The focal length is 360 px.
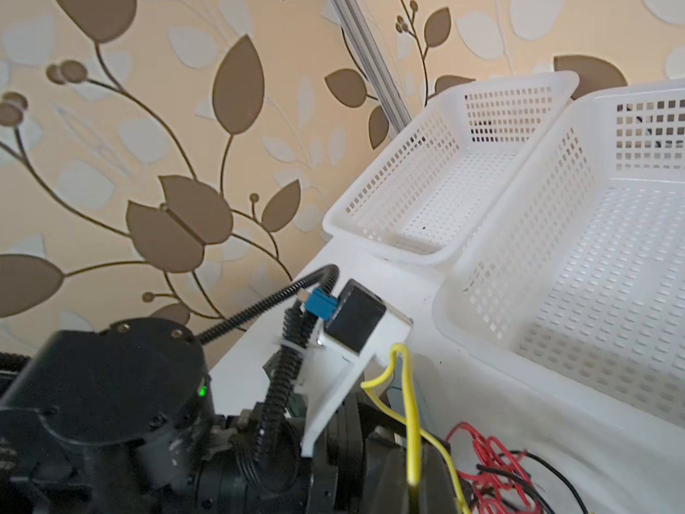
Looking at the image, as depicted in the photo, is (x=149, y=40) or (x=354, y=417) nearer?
(x=354, y=417)

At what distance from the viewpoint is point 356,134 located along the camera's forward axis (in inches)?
31.77

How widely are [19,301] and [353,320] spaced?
59.4 cm

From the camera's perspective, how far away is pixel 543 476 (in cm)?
27.7

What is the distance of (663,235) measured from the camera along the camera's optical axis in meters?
0.332

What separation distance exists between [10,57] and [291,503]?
61.5 cm

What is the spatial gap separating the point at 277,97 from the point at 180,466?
637 mm

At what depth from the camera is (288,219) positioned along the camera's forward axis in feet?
2.534

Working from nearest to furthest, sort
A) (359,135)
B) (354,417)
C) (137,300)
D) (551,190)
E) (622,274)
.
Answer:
(354,417)
(622,274)
(551,190)
(137,300)
(359,135)

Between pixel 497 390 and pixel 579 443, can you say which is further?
pixel 497 390

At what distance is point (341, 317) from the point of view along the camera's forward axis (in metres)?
0.208

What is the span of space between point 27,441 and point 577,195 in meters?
0.494

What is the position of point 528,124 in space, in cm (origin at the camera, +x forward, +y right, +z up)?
(53.5, 29.6, 19.7)

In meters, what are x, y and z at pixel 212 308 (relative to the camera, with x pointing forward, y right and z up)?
(0.735, -0.230, -0.090)

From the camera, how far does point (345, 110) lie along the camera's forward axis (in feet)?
2.557

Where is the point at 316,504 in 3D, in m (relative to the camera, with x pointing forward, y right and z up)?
(0.186, -0.011, -0.116)

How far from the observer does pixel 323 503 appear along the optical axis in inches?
7.35

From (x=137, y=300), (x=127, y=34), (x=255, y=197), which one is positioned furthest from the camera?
(x=255, y=197)

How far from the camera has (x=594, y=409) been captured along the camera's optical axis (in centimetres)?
19.8

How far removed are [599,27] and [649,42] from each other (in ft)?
0.203

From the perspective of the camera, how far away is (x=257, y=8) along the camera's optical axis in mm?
661

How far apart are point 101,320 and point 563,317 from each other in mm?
675

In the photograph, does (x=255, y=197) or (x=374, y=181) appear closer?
(x=374, y=181)
